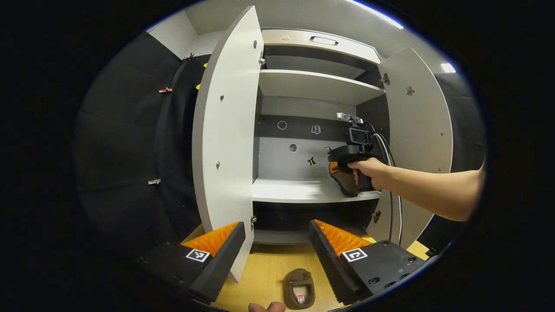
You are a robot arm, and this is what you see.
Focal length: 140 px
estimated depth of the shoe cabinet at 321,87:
470 millimeters
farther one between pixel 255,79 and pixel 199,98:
pixel 255,79
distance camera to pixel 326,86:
456 millimeters
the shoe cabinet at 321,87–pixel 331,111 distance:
233 millimeters
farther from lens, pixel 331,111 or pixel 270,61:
pixel 331,111
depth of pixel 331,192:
459 millimeters
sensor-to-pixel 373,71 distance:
375 millimeters
